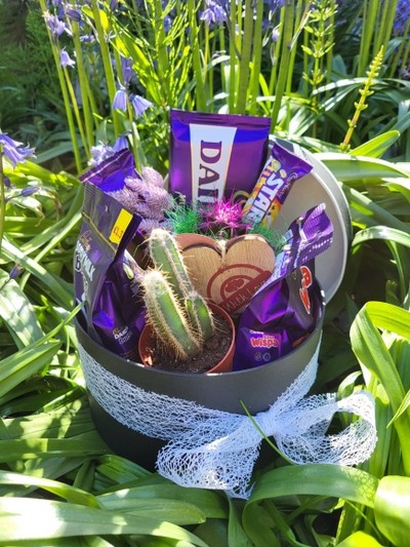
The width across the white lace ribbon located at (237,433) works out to 60mm.
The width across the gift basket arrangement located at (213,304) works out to 192mm.
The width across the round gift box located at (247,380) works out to 165mm.
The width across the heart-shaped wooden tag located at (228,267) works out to 68mm.
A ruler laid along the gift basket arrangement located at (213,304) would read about 283mm.
